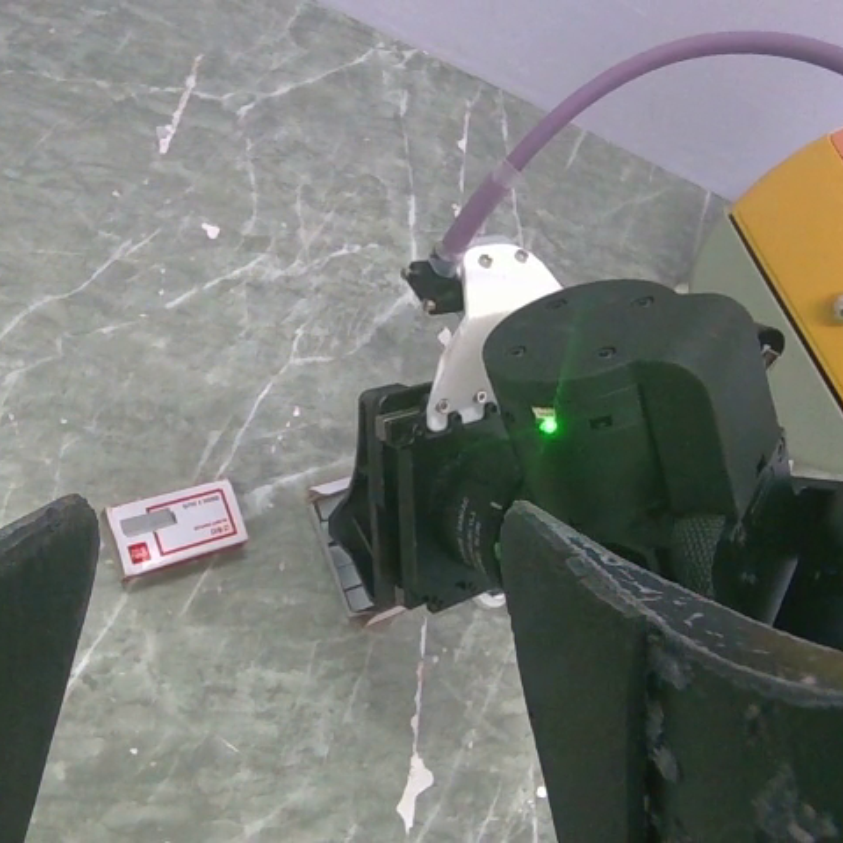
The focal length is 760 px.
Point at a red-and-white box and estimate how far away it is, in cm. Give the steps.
Pixel: (181, 525)
Endpoints: (116, 543), (239, 509)
Apparent span = √((239 - 116)² + (543 - 509)²) = 128 px
True span ≈ 6.7 cm
Distance from the camera = focal length · true span / apparent span = 760 · 6.7 / 128 = 39.8 cm
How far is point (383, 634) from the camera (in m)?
0.435
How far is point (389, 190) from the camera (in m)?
0.577
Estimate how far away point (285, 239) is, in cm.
52.0
